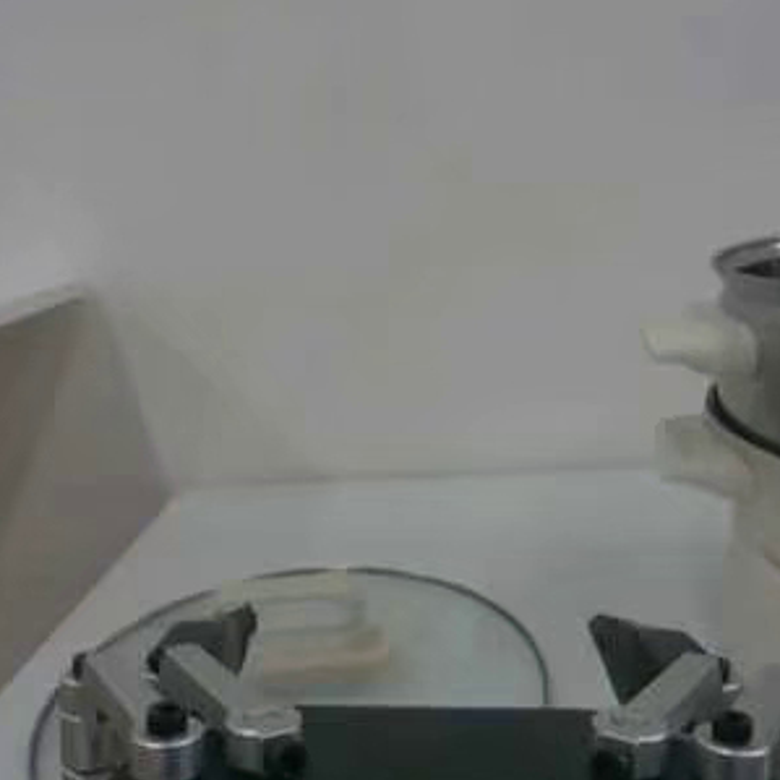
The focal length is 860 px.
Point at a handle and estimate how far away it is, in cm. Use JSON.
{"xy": [705, 343], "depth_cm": 37.8}
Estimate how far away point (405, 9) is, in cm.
69.1
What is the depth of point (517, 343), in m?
0.75
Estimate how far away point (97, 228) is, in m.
0.77
